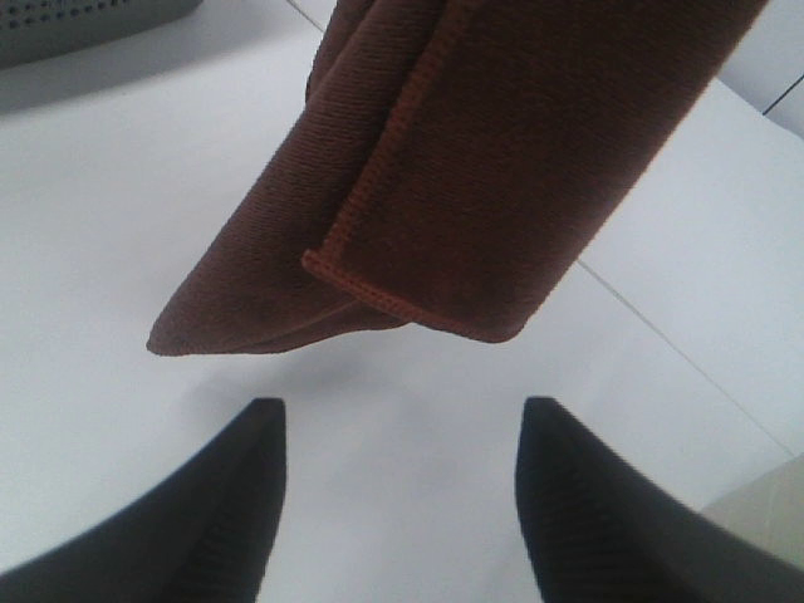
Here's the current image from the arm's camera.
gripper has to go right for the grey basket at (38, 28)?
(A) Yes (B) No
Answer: B
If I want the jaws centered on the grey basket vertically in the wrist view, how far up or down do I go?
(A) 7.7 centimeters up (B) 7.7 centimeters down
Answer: A
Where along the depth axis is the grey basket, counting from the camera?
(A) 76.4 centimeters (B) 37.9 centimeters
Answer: B
